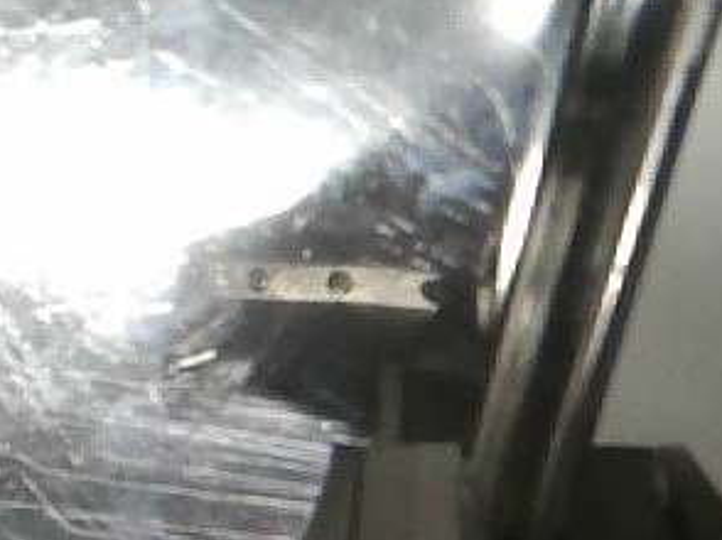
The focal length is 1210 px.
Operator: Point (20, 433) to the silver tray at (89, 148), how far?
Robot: Around 3.7 cm, point to point.
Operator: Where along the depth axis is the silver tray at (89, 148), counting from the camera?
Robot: It's roughly 14.9 cm from the lens.
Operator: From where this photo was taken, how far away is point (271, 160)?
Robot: Roughly 14.7 cm from the viewpoint.
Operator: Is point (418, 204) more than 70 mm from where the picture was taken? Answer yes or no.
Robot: yes
